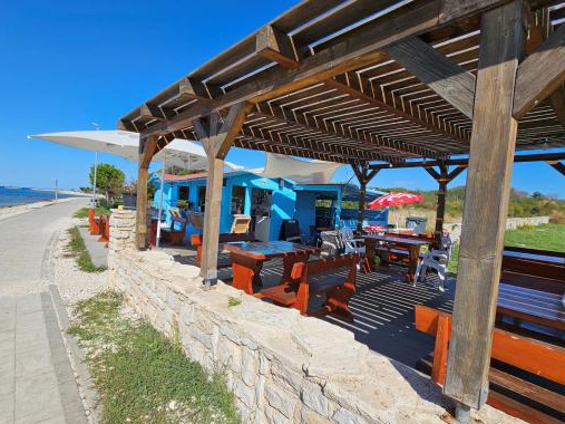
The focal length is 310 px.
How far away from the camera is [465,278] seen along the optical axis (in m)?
1.56

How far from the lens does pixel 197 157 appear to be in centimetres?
915

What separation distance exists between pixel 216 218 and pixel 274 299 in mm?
1260

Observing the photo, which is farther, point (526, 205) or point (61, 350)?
point (526, 205)

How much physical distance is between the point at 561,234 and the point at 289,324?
23.9m

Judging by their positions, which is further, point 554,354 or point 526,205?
point 526,205

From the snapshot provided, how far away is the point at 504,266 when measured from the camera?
481cm

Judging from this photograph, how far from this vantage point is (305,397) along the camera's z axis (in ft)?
6.36

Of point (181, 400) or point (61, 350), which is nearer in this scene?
point (181, 400)

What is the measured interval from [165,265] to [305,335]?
2817 millimetres

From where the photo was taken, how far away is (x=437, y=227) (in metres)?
7.52

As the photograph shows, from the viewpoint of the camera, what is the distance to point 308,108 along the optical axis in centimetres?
418

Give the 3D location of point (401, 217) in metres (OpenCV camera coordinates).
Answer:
(7.34, 0.34, 19.44)

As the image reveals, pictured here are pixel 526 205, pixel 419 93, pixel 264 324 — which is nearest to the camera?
pixel 264 324

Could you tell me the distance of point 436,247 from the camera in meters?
7.34

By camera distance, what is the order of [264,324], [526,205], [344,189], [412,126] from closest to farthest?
[264,324]
[412,126]
[344,189]
[526,205]

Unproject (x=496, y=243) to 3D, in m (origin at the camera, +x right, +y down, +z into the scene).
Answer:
(1.01, 0.15, 1.49)

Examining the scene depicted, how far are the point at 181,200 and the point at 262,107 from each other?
37.3 feet

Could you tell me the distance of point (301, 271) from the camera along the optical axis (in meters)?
4.00

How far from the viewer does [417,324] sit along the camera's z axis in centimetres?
203

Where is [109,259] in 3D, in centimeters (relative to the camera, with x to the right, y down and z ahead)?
(-340, 93, 593)

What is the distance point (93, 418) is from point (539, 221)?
1280 inches

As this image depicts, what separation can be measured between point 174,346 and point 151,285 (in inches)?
38.3
